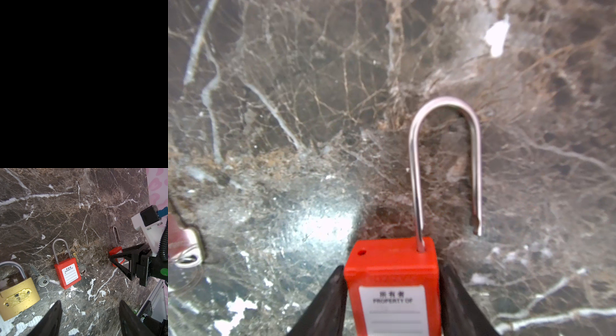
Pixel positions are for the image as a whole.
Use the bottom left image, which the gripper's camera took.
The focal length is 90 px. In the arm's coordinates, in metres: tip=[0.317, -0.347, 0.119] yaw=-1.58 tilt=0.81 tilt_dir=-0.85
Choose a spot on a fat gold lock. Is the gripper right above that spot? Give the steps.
Fat gold lock: at (14, 296)
Going straight down, the gripper lands at: (53, 282)
Error right in the image ~ -0.057 m
Error up in the image ~ -0.005 m
Image right, in the arm's axes = (cos(yaw), sin(yaw)) = (cos(-1.58), sin(-1.58)) = (-0.009, -1.000)
Image up, in the arm's axes = (-sin(yaw), cos(yaw)) = (1.000, -0.009)
Move = error right * image right + error up * image up = -0.057 * (-0.009, -1.000) + (-0.005) * (1.000, -0.009) = (-0.004, 0.057) m
Goal = tip + move = (0.317, -0.347) + (-0.004, 0.057) = (0.313, -0.290) m
Length of the move = sqrt((-0.004)**2 + 0.057**2) = 0.057 m
Lined up (within 0.02 m)? 0.057 >= 0.02, so no
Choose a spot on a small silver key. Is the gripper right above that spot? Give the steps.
Small silver key: at (40, 275)
Going straight down, the gripper lands at: (53, 282)
Error right in the image ~ -0.022 m
Error up in the image ~ 0.016 m
Image right, in the arm's axes = (cos(yaw), sin(yaw)) = (cos(-1.58), sin(-1.58)) = (-0.009, -1.000)
Image up, in the arm's axes = (-sin(yaw), cos(yaw)) = (1.000, -0.009)
Move = error right * image right + error up * image up = -0.022 * (-0.009, -1.000) + 0.016 * (1.000, -0.009) = (0.016, 0.022) m
Goal = tip + move = (0.317, -0.347) + (0.016, 0.022) = (0.333, -0.325) m
Length of the move = sqrt(0.016**2 + 0.022**2) = 0.027 m
Lined up (within 0.02 m)? 0.027 >= 0.02, so no
